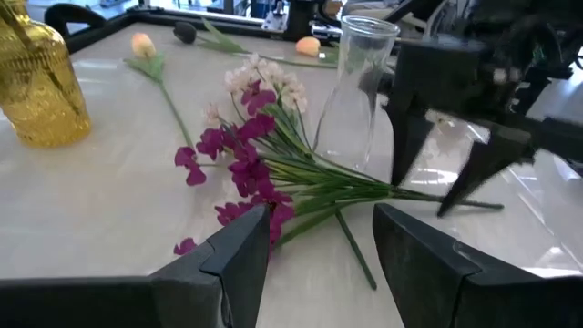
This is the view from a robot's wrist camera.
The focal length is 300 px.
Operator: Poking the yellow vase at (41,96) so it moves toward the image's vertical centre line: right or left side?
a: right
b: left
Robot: b
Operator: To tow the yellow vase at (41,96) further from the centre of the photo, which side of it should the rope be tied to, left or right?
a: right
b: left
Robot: b
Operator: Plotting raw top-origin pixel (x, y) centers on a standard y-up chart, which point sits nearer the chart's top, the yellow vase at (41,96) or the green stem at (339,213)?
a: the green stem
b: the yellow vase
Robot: a
